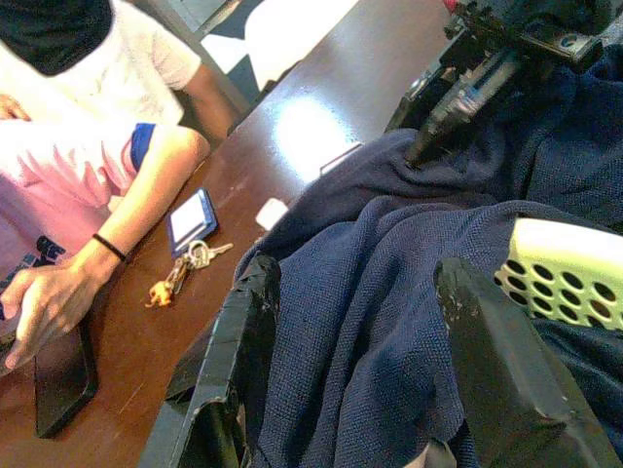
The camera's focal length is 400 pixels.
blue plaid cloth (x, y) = Not in view
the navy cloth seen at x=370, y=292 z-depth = 170 millimetres
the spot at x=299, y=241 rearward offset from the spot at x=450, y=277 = 109 millimetres
